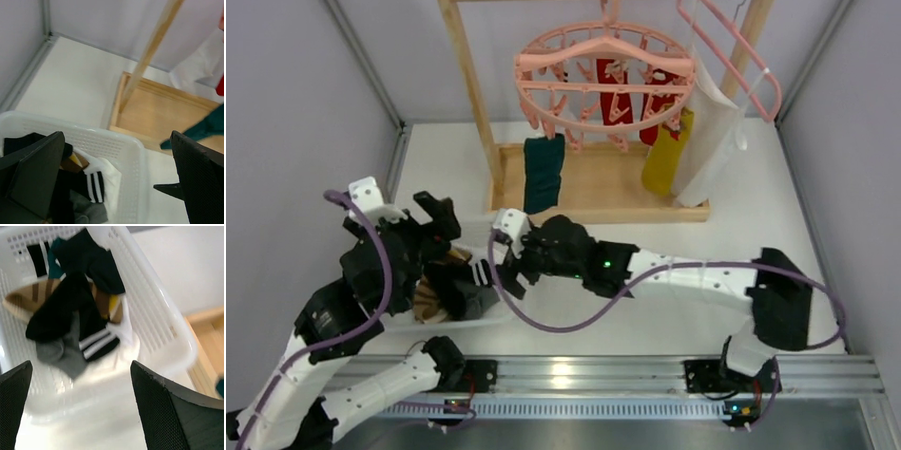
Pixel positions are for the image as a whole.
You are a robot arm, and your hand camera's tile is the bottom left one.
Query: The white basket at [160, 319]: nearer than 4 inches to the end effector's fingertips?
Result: no
